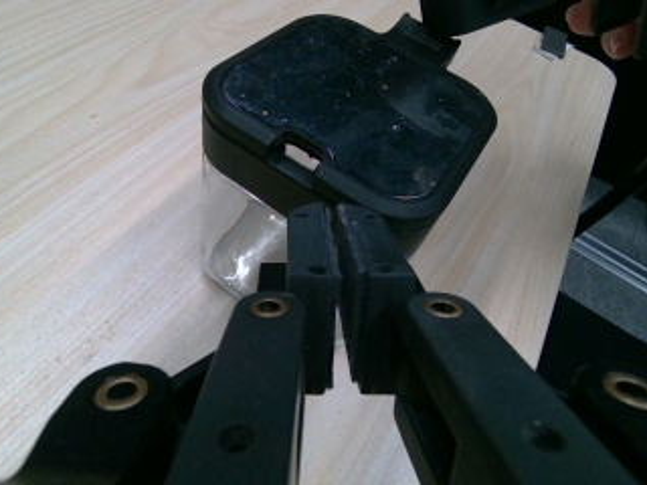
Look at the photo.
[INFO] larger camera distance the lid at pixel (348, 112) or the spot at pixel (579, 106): The spot at pixel (579, 106)
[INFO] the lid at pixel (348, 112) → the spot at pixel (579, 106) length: 28.4 centimeters
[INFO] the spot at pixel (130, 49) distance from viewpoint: 25.7 centimeters
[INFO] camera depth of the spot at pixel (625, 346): 30.5 centimeters
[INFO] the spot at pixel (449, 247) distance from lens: 22.1 centimeters
